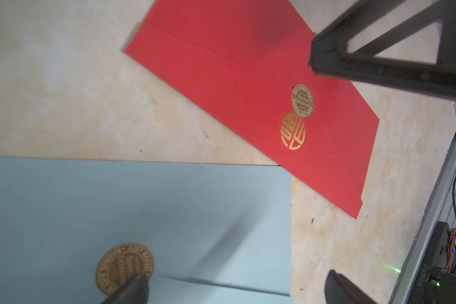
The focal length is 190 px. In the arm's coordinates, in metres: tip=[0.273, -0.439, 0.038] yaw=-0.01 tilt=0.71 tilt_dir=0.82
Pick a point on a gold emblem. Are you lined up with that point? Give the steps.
Gold emblem: at (292, 129)
Spot straight below the gripper: (214, 264)
Error right in the picture ~ 0.060 m
Error up in the picture ~ 0.082 m
Picture right, in the arm's axes = (cos(yaw), sin(yaw)) = (cos(-0.01), sin(-0.01)) = (1.000, -0.010)
Picture up, in the arm's axes = (-sin(yaw), cos(yaw)) = (0.010, 1.000)
Move = error right * picture right + error up * picture up = 0.060 * (1.000, -0.010) + 0.082 * (0.010, 1.000) = (0.061, 0.081) m
Target = tip + move = (0.273, -0.439) + (0.061, 0.081) = (0.334, -0.358) m
Distance to move = sqrt(0.061**2 + 0.081**2) = 0.101 m
Lined up (within 0.02 m)? 0.101 >= 0.02, so no
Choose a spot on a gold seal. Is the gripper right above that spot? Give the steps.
Gold seal: at (127, 260)
Spot straight below the gripper: (214, 264)
Error right in the picture ~ -0.046 m
Error up in the picture ~ 0.012 m
Picture right, in the arm's axes = (cos(yaw), sin(yaw)) = (cos(-0.01), sin(-0.01)) = (1.000, -0.010)
Picture up, in the arm's axes = (-sin(yaw), cos(yaw)) = (0.010, 1.000)
Move = error right * picture right + error up * picture up = -0.046 * (1.000, -0.010) + 0.012 * (0.010, 1.000) = (-0.046, 0.012) m
Target = tip + move = (0.273, -0.439) + (-0.046, 0.012) = (0.227, -0.427) m
Distance to move = sqrt((-0.046)**2 + 0.012**2) = 0.048 m
Lined up (within 0.02 m)? 0.048 >= 0.02, so no
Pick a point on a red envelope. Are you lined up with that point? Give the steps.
Red envelope: at (226, 45)
Spot straight below the gripper: (214, 264)
Error right in the picture ~ 0.005 m
Error up in the picture ~ 0.122 m
Picture right, in the arm's axes = (cos(yaw), sin(yaw)) = (cos(-0.01), sin(-0.01)) = (1.000, -0.010)
Picture up, in the arm's axes = (-sin(yaw), cos(yaw)) = (0.010, 1.000)
Move = error right * picture right + error up * picture up = 0.005 * (1.000, -0.010) + 0.122 * (0.010, 1.000) = (0.006, 0.122) m
Target = tip + move = (0.273, -0.439) + (0.006, 0.122) = (0.279, -0.317) m
Distance to move = sqrt(0.006**2 + 0.122**2) = 0.122 m
Lined up (within 0.02 m)? 0.122 >= 0.02, so no
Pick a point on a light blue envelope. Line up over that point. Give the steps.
Light blue envelope: at (42, 215)
Spot straight below the gripper: (214, 264)
Error right in the picture ~ -0.076 m
Error up in the picture ~ 0.034 m
Picture right, in the arm's axes = (cos(yaw), sin(yaw)) = (cos(-0.01), sin(-0.01)) = (1.000, -0.010)
Picture up, in the arm's axes = (-sin(yaw), cos(yaw)) = (0.010, 1.000)
Move = error right * picture right + error up * picture up = -0.076 * (1.000, -0.010) + 0.034 * (0.010, 1.000) = (-0.076, 0.035) m
Target = tip + move = (0.273, -0.439) + (-0.076, 0.035) = (0.197, -0.404) m
Distance to move = sqrt((-0.076)**2 + 0.035**2) = 0.084 m
Lined up already (within 0.02 m)? 0.084 >= 0.02, so no
